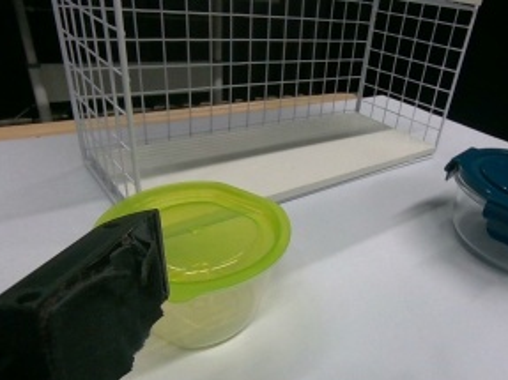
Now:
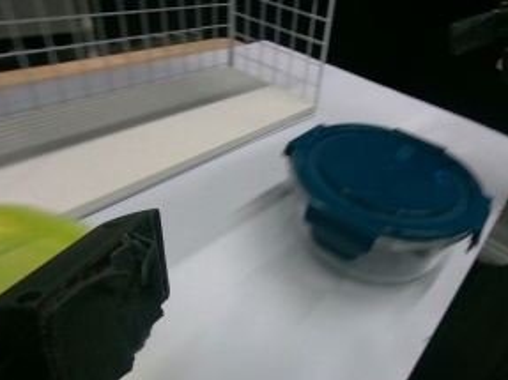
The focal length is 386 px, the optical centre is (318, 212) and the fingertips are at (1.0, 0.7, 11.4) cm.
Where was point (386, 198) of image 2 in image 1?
out of view
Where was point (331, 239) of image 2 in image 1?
[505, 232]
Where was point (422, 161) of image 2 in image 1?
out of view
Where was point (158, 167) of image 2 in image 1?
[310, 179]
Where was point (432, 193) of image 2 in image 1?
out of view
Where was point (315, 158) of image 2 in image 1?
[478, 169]
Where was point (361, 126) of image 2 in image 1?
out of view
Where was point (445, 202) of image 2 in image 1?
out of view
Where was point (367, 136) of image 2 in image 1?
out of view
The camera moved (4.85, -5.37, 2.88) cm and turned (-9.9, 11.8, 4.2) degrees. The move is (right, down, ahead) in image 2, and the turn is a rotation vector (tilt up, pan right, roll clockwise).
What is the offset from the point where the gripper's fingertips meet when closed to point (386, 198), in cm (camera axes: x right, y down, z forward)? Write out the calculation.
Match in image 1: out of view, so can't triangulate
Depth by eye ≈ 25.7 cm
Right of the camera = (x − centre x) × depth ÷ focal length = (386 − 318) × 25.7 ÷ 386 = 4.5 cm
Down from the camera = (y − centre y) × depth ÷ focal length = (198 − 212) × 25.7 ÷ 386 = -0.9 cm
From the fingertips = (right, down, depth) − fingertips = (4.5, -0.9, 25.7) − (1.0, 0.7, 11.4) = (3.5, -1.6, 14.3) cm
Between the fingers? no
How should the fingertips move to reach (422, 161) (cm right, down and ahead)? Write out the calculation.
Match in image 1: out of view, so can't triangulate
Depth by eye ≈ 30.5 cm
Right of the camera = (x − centre x) × depth ÷ focal length = (422 − 318) × 30.5 ÷ 386 = 8.2 cm
Down from the camera = (y − centre y) × depth ÷ focal length = (161 − 212) × 30.5 ÷ 386 = -4.0 cm
From the fingertips = (right, down, depth) − fingertips = (8.2, -4.0, 30.5) − (1.0, 0.7, 11.4) = (7.2, -4.7, 19.1) cm
Between the fingers? no
